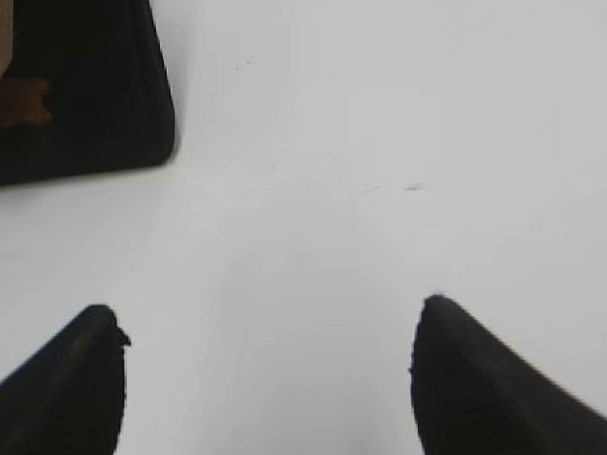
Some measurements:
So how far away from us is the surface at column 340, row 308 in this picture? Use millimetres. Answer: 375 mm
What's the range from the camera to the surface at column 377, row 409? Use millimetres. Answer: 347 mm
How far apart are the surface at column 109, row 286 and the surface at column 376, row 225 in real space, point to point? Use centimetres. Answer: 16.5 cm
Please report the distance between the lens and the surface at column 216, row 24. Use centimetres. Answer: 48.6 cm
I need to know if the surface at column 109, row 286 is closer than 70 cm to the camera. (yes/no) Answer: Yes
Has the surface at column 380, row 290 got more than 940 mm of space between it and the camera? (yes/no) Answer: No
